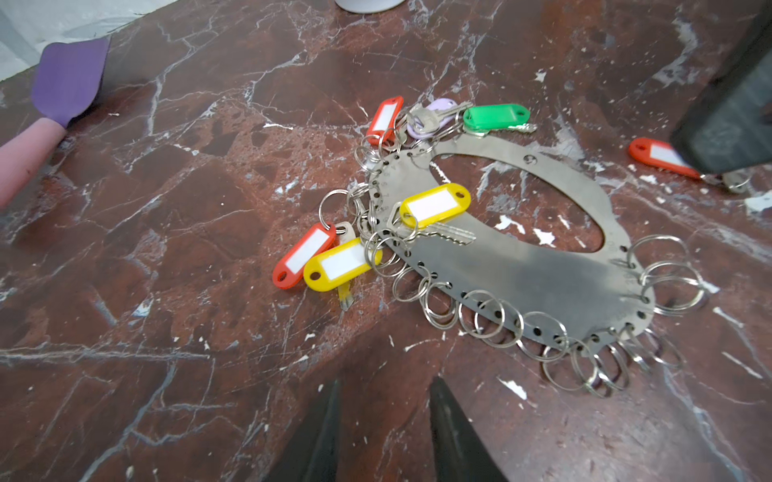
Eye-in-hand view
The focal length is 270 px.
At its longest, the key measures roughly 0.050 metres.
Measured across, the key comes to 0.021 metres.
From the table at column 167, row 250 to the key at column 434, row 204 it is 0.183 metres.
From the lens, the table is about 0.185 metres away.
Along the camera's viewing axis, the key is 0.172 metres out.
